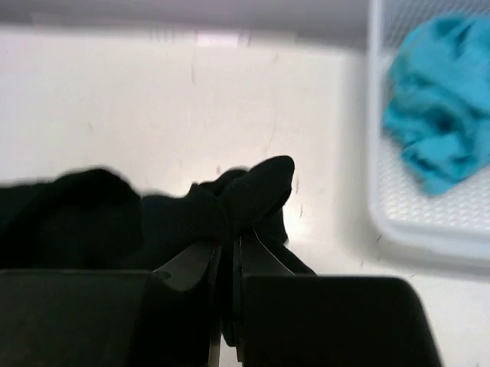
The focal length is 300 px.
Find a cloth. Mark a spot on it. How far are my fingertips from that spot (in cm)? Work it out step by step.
Where the fingertips would meet: at (232, 221), depth ≈ 14.9 cm
Cloth: at (438, 111), depth ≈ 35.9 cm
Forward = object depth - fingertip depth = 35.9 - 14.9 = 21.0 cm
Right of the fingertips ≈ 24.0 cm
Down from the fingertips ≈ -11.0 cm
Total distance = √(forward² + right² + down²) = √(21.0² + 24.0² + (-11.0)²) = 33.7 cm
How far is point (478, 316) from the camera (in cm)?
36.4
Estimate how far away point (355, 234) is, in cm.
39.4
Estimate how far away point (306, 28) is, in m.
0.481
